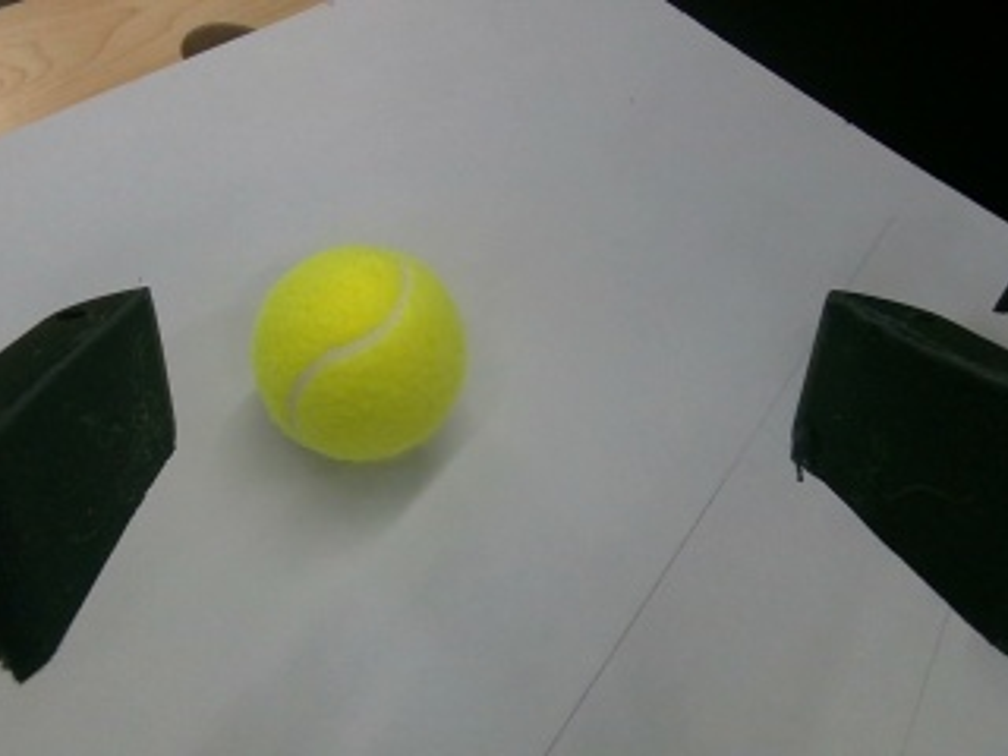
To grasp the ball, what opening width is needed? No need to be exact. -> around 0.06 m
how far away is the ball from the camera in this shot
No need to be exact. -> around 0.18 m
